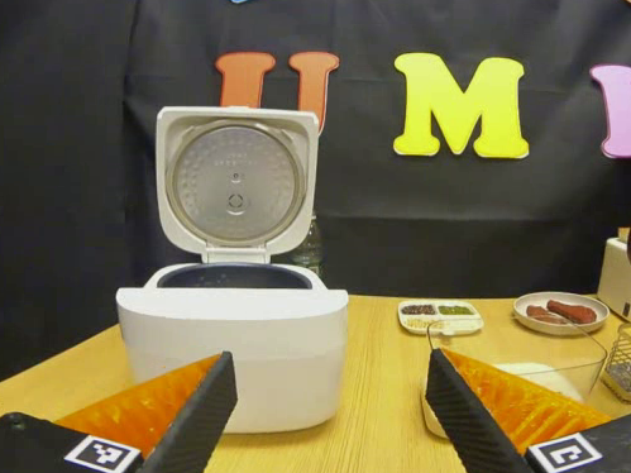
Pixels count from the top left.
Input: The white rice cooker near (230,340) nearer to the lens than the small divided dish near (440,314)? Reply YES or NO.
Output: YES.
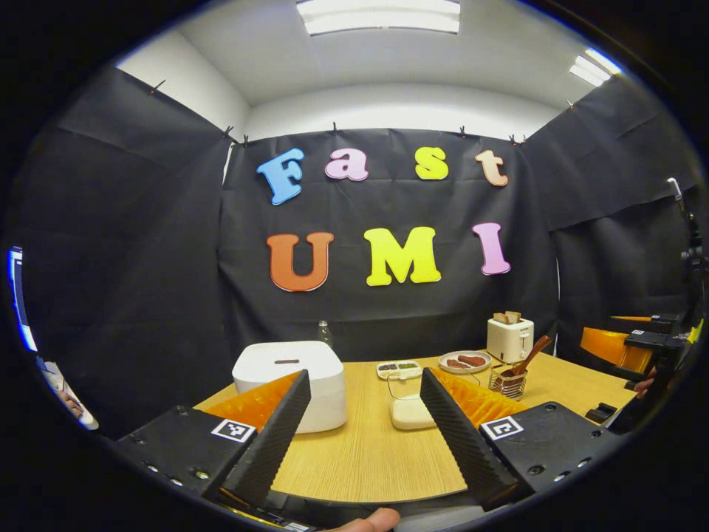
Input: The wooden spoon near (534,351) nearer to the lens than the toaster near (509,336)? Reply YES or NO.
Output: YES.
